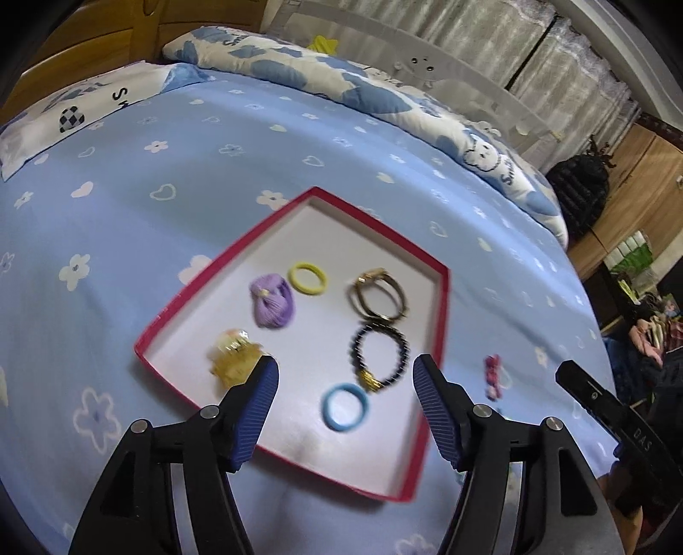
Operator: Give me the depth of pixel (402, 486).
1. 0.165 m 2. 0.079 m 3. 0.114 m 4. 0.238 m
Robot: 1
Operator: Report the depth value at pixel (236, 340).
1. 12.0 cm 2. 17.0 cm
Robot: 2
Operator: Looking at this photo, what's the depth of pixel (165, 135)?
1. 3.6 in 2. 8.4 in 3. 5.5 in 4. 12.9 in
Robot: 4
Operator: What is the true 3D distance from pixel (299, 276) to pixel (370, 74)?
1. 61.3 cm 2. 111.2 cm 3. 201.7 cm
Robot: 2
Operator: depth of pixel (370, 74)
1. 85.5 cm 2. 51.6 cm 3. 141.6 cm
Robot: 1
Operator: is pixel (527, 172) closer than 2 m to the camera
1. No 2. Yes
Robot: 2
